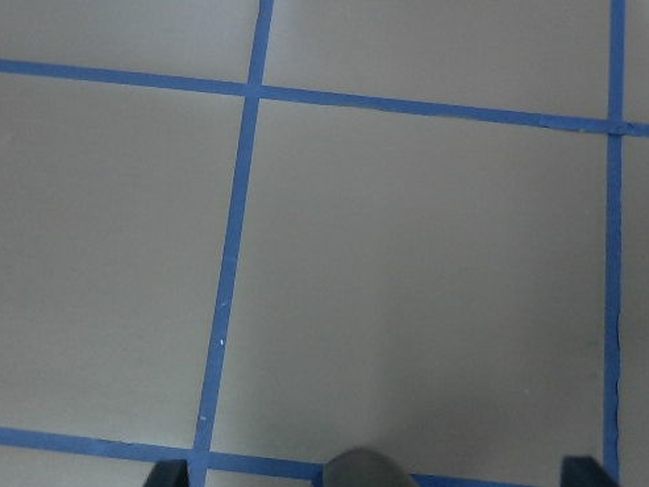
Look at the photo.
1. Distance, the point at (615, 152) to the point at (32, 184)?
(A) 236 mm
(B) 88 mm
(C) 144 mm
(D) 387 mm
(D) 387 mm
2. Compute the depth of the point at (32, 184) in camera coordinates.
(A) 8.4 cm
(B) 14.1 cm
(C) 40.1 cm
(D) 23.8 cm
(C) 40.1 cm
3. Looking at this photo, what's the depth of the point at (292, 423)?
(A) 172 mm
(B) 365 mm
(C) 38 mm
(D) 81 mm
(B) 365 mm
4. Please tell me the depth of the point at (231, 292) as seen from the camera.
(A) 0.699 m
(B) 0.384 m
(B) 0.384 m
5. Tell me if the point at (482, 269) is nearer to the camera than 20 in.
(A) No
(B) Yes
(B) Yes
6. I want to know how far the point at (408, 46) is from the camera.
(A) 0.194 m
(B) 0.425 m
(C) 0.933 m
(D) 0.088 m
(B) 0.425 m
